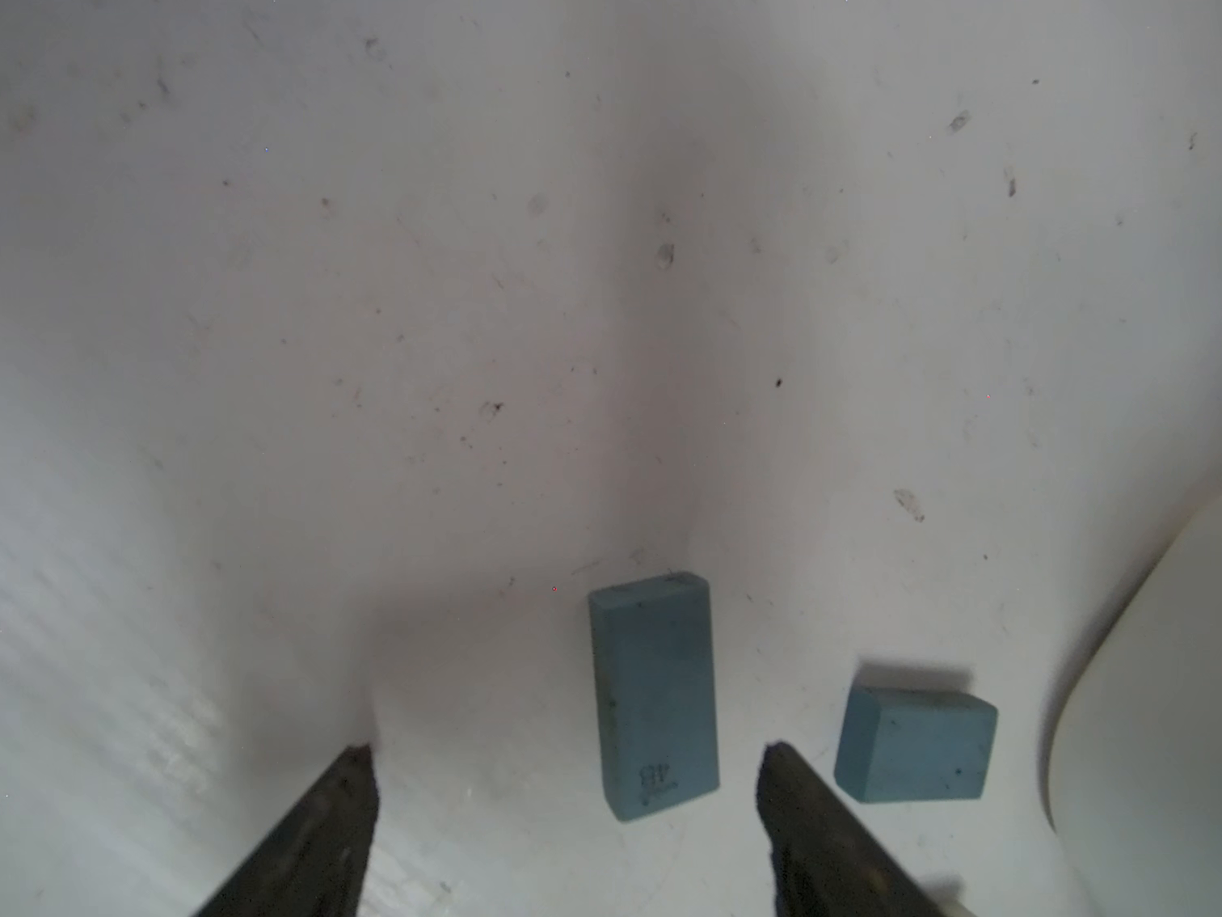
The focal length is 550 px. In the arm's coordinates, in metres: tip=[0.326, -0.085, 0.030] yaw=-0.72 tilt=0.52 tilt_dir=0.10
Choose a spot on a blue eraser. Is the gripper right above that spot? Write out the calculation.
Blue eraser: at (654, 691)
Where the gripper would land: (526, 711)
Offset right in the image ≈ 0.024 m
Offset up in the image ≈ 0.005 m
Image right, in the arm's axes = (cos(yaw), sin(yaw)) = (cos(-0.72), sin(-0.72)) = (0.752, -0.659)
Image up, in the arm's axes = (-sin(yaw), cos(yaw)) = (0.659, 0.752)
Move = offset right * image right + offset up * image up = 0.024 * (0.752, -0.659) + 0.005 * (0.659, 0.752) = (0.021, -0.012) m
Goal = tip + move = (0.326, -0.085) + (0.021, -0.012) = (0.347, -0.097) m
Length of the move = sqrt(0.021^2 + (-0.012)^2) = 0.024 m
Lined up (within 0.02 m)? 0.024 >= 0.02, so no
